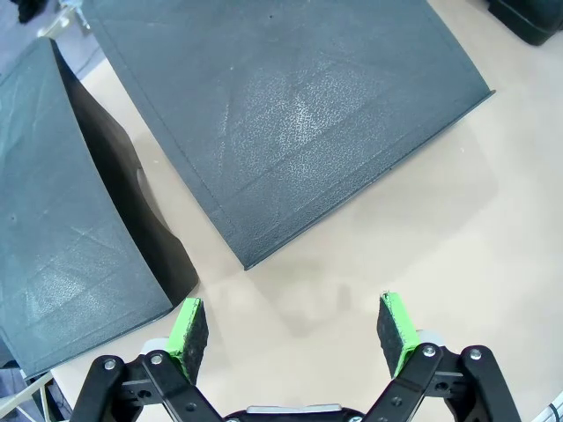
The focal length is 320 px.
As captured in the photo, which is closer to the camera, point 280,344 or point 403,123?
point 403,123

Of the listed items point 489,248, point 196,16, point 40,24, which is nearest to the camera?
point 196,16

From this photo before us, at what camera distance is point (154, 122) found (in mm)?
186

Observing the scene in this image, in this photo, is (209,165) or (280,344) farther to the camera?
(280,344)

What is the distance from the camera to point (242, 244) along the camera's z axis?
0.19 meters

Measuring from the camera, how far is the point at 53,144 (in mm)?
187

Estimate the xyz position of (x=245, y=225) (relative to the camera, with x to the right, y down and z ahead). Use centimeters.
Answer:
(-2.2, 0.8, 19.0)

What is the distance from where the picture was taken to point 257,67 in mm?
183

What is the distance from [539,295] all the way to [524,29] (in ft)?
0.88

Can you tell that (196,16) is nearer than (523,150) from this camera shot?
Yes

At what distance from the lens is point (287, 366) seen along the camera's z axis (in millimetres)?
238

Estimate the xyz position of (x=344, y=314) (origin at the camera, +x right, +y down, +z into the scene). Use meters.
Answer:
(0.050, 0.080, 0.237)

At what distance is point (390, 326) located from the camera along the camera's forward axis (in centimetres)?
11.5

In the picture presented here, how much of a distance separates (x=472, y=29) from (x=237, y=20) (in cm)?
24.5

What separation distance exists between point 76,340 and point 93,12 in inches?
10.06

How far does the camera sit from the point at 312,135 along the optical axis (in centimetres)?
18.6

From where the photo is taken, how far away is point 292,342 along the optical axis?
0.24 m

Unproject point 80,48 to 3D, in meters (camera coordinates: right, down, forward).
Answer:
(-1.218, -0.993, 1.477)

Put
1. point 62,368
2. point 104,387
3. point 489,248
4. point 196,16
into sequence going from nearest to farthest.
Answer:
point 104,387 < point 196,16 < point 489,248 < point 62,368

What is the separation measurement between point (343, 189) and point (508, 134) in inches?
7.29

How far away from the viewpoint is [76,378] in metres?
0.27

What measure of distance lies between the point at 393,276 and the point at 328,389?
107mm

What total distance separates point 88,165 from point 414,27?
24.1 cm
